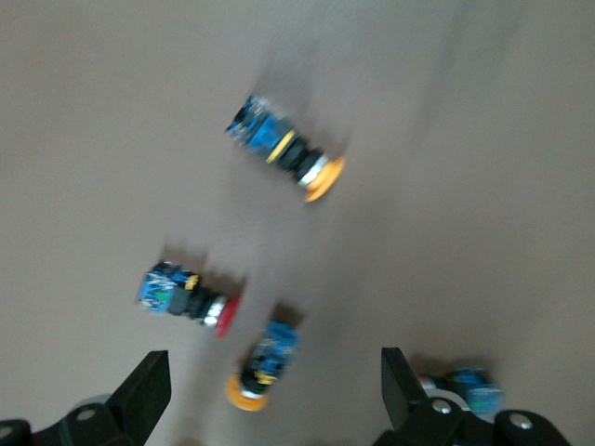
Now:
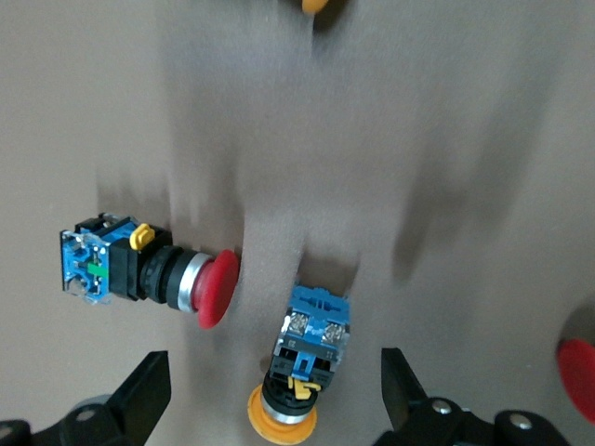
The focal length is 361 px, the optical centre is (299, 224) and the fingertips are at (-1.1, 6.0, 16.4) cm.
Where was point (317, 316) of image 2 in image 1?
[280, 339]
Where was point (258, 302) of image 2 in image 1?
[247, 327]
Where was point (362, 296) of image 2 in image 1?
[307, 332]
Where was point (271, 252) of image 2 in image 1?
[259, 300]
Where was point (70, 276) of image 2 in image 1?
[142, 296]
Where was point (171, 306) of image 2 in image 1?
[202, 323]
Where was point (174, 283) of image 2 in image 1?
[207, 312]
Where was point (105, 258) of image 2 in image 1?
[170, 291]
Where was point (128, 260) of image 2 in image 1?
[183, 295]
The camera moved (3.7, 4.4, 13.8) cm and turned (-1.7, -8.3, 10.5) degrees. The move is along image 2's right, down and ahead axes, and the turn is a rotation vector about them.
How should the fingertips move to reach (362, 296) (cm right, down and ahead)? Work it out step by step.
Match in image 1: (307, 332)
Lens distortion: small
With the camera's turn undone = (307, 332) rotated by (1.7, 8.3, -10.5) degrees = (378, 314)
Shift in y = 314 - 296 = 18 px
Pixels from centre = 314 - 224 = 90 px
Depth = (focal length * move down - pixels from centre * move ahead) / shift = (361 * 4.4 - 90 * 13.8) / 18 = (1588.4 - 1242) / 18 = 346.4 / 18 = 19.2 cm
Right of the camera = (x - centre x) * depth / focal length = (362 - 299) * 19.2 / 361 = 3.4 cm
Down from the camera = (y - centre y) * depth / focal length = (296 - 224) * 19.2 / 361 = 3.8 cm
Offset = (right, down, depth) - fingertips = (3.4, 3.8, 19.2) - (-1.1, 6.0, 16.4) = (4.5, -2.2, 2.8) cm
If I closed now, would that point be between the fingertips? no
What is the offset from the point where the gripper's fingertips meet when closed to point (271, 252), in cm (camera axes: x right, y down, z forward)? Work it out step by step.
Match in image 1: (259, 300)
Lens distortion: small
With the camera's turn undone = (259, 300) rotated by (1.7, 8.3, -10.5) degrees = (325, 290)
Shift in x = 325 - 271 = 54 px
Pixels from centre = 325 - 299 = 26 px
Depth = (focal length * move right - pixels from centre * move ahead) / shift = (361 * 3.7 - 26 * 13.8) / 54 = (1335.7 - 358.8) / 54 = 976.9 / 54 = 18.1 cm
Right of the camera = (x - centre x) * depth / focal length = (271 - 299) * 18.1 / 361 = -1.4 cm
Down from the camera = (y - centre y) * depth / focal length = (252 - 224) * 18.1 / 361 = 1.4 cm
Offset = (right, down, depth) - fingertips = (-1.4, 1.4, 18.1) - (-1.1, 6.0, 16.4) = (-0.3, -4.6, 1.7) cm
If I closed now, would that point be between the fingertips? no
